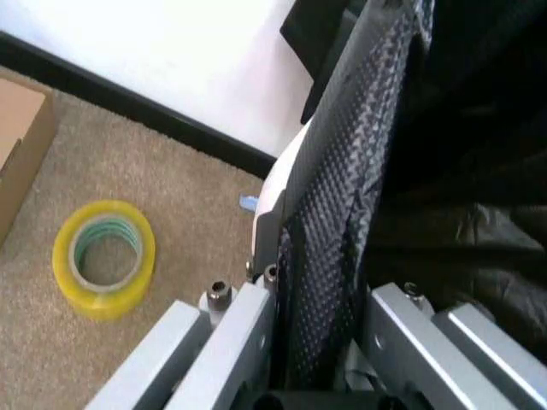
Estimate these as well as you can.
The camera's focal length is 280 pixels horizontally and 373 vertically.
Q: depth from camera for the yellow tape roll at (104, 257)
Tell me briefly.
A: 404 millimetres, roughly.
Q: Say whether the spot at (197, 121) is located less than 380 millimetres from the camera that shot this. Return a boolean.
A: false
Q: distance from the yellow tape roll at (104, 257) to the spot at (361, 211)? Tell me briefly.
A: Just about 429 millimetres.
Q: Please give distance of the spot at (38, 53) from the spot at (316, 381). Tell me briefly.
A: 575 millimetres or so.
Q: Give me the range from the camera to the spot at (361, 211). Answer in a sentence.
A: It's roughly 77 millimetres from the lens.
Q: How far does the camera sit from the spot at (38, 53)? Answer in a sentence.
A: That's 439 millimetres.
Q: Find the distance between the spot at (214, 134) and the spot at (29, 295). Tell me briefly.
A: About 327 millimetres apart.
